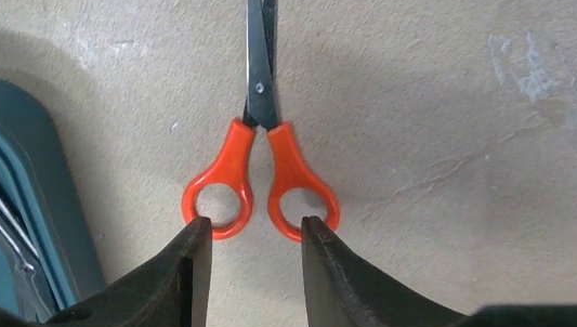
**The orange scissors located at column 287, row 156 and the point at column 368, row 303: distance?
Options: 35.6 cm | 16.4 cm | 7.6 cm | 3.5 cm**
7.6 cm

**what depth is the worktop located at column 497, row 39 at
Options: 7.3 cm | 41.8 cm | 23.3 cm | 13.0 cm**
13.0 cm

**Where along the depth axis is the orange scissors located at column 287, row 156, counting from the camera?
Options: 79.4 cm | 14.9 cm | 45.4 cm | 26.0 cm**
14.9 cm

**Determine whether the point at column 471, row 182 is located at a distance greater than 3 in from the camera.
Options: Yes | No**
Yes

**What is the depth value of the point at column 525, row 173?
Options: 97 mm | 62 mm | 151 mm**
151 mm

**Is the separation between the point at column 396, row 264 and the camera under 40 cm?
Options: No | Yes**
Yes

